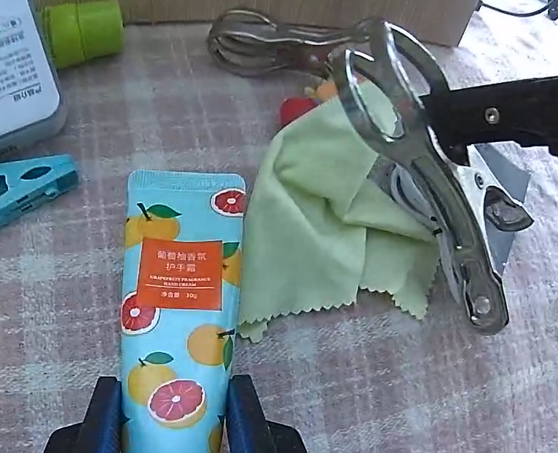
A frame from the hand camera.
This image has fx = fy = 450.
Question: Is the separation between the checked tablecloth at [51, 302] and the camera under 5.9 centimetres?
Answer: No.

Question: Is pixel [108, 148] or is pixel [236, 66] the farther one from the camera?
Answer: Pixel [236, 66].

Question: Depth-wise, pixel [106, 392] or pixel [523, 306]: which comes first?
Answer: Pixel [106, 392].

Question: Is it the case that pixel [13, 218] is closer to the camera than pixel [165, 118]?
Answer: Yes.

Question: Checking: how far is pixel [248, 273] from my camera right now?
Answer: ~16 centimetres.

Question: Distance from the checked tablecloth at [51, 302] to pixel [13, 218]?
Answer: ~4 centimetres.

